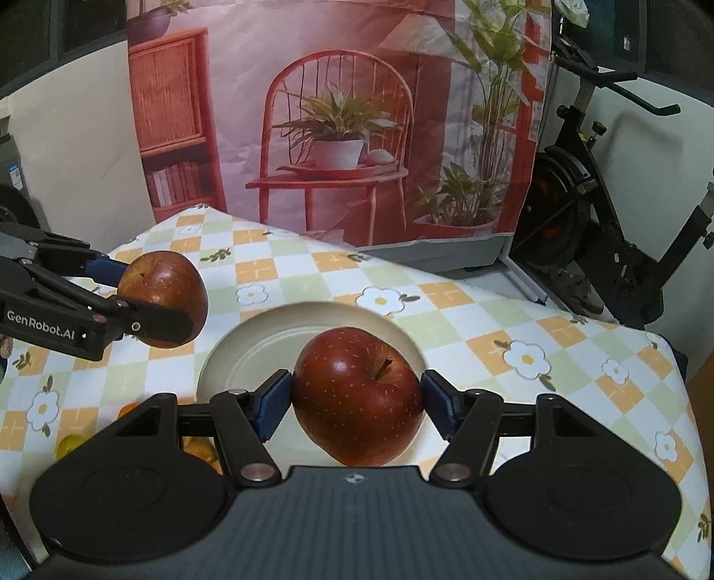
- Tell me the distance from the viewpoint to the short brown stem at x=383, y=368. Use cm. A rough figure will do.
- 13 centimetres
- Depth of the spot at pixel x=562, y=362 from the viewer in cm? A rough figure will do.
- 31 centimetres
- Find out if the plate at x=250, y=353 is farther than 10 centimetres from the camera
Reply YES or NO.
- YES
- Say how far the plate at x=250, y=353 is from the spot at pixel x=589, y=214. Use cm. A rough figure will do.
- 116 centimetres
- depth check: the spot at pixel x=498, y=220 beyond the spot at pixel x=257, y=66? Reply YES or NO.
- YES
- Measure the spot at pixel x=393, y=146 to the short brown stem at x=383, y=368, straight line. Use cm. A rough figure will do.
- 87 centimetres
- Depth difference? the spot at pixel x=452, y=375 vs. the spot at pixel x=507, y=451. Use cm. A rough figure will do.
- 7 centimetres
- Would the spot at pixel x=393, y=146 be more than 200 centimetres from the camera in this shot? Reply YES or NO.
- NO
